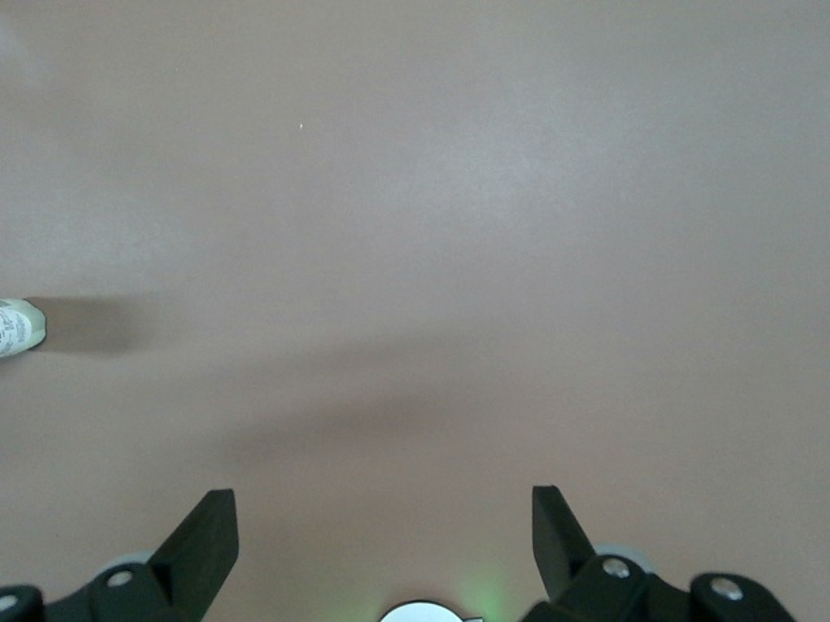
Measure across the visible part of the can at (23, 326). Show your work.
Real size ≈ 7.1 cm
Opposite edges: (23, 299), (23, 351)
Size in the image = 351 − 299 = 52 px
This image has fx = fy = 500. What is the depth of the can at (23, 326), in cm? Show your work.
Depth = focal length × real size ÷ size in the image = 500 × 7.1 ÷ 52 = 68.3 cm
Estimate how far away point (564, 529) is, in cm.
12.2
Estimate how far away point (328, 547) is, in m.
0.721
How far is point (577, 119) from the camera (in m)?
0.630
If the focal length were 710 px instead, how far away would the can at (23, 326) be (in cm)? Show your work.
Depth = focal length × real size ÷ size in the image = 710 × 7.1 ÷ 52 = 96.9 cm
